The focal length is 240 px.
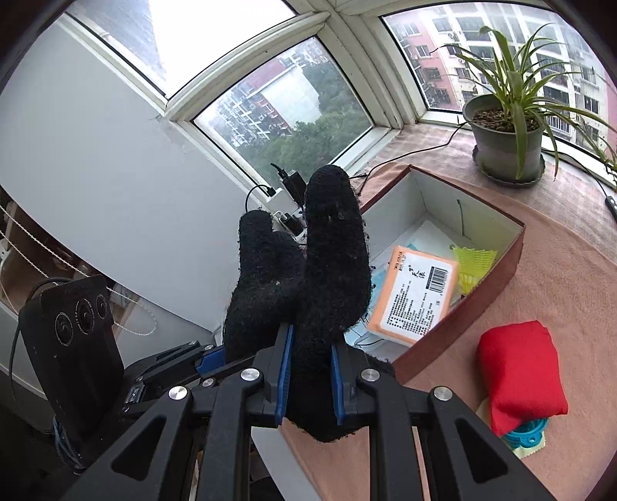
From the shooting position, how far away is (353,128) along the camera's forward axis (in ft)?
1.751

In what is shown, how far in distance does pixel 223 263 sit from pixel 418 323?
381mm

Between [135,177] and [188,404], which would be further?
[135,177]

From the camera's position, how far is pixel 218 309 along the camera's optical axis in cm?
51.4

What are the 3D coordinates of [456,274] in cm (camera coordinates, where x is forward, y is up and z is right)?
(23.0, -0.8, 16.4)

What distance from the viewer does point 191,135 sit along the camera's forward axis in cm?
34.0

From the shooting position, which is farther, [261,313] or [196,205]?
[196,205]

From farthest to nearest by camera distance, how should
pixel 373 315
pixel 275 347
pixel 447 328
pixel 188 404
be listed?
pixel 373 315 → pixel 447 328 → pixel 275 347 → pixel 188 404

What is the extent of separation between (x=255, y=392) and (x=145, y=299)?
48.3cm

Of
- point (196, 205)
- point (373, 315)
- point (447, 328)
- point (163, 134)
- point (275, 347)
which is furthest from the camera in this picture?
point (196, 205)

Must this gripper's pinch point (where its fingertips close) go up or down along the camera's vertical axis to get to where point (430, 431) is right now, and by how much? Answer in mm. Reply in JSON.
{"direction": "down", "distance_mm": 17}

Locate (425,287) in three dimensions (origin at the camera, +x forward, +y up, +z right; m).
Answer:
(0.242, -0.022, 0.129)

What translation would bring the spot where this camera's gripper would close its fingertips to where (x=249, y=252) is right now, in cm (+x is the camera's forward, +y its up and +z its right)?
(4.0, 4.8, -4.5)

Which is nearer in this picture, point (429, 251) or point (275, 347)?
point (275, 347)

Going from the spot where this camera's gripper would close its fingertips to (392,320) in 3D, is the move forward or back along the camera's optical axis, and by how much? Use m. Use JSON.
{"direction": "forward", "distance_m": 0.120}

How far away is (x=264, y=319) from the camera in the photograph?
12.3 centimetres

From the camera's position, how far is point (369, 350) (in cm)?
29.0

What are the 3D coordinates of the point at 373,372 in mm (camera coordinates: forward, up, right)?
(80, -39, 24)

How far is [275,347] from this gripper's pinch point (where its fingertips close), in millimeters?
37

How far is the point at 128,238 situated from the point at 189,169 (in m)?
0.172

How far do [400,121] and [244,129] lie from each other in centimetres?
39.8

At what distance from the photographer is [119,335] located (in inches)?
16.33

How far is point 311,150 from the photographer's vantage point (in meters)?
0.521

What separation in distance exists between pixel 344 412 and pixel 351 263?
6.2 centimetres

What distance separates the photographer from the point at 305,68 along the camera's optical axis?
0.397 m

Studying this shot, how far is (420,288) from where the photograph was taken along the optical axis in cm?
24.5

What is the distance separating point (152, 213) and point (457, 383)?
525mm
